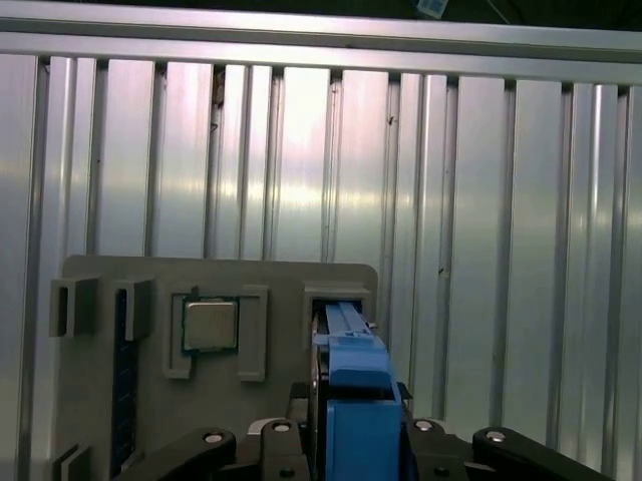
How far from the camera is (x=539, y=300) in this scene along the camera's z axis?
0.271 m

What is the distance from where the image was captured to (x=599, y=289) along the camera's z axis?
0.271 meters

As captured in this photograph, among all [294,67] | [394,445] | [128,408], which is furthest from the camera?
[294,67]

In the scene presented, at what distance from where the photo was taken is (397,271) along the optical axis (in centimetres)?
27.0

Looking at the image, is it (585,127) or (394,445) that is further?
(585,127)

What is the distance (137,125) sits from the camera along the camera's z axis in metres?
0.269

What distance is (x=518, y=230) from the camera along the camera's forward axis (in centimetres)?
27.1

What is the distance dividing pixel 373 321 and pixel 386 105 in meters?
0.147

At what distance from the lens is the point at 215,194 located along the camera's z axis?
0.270m

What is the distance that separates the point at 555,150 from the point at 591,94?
0.047m

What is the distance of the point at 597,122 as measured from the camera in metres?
0.272

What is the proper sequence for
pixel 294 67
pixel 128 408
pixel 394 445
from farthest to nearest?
pixel 294 67 → pixel 128 408 → pixel 394 445

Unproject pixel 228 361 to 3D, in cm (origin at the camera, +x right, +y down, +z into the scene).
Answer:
(-5.9, 7.5, 25.8)

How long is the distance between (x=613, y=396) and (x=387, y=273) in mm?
178

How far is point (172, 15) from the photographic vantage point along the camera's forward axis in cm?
26.8

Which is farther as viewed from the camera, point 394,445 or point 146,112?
point 146,112

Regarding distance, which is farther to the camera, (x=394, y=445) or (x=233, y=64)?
(x=233, y=64)

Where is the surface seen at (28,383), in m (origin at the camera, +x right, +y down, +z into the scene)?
(-0.198, 0.093, 0.267)

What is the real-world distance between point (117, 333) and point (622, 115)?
36.4cm

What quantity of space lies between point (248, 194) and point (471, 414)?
213 millimetres

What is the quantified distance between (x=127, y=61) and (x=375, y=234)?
0.206 metres

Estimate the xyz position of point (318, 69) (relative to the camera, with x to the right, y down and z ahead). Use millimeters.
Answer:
(-1, -121, 271)

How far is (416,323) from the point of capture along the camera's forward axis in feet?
0.887
